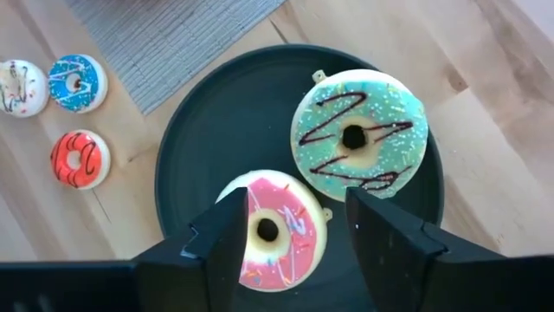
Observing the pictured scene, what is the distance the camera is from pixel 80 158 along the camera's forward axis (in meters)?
0.229

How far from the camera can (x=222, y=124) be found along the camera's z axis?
0.732 ft

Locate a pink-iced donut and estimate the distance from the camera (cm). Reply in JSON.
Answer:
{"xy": [273, 229], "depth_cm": 19.1}

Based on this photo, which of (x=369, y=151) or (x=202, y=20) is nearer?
(x=369, y=151)

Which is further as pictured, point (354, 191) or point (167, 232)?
point (167, 232)

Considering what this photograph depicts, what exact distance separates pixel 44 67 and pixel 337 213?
286mm

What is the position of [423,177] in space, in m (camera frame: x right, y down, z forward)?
(0.100, 0.014, 0.191)

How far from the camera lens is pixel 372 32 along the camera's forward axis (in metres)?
0.203

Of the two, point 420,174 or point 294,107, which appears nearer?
point 420,174

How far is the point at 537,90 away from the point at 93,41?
0.343m

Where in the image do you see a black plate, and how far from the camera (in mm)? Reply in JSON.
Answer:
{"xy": [200, 130], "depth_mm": 226}

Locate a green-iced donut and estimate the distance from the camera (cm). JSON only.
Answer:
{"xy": [359, 133], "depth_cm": 17.8}

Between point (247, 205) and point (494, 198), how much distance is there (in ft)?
0.610

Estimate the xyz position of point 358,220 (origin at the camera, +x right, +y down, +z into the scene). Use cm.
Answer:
(2.7, 2.1, 9.3)

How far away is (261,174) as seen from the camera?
7.38 inches

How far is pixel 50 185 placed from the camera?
0.255m

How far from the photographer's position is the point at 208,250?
0.200 feet

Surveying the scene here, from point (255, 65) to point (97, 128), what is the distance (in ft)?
0.497

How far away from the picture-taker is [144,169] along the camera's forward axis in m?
0.238

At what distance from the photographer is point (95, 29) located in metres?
0.242
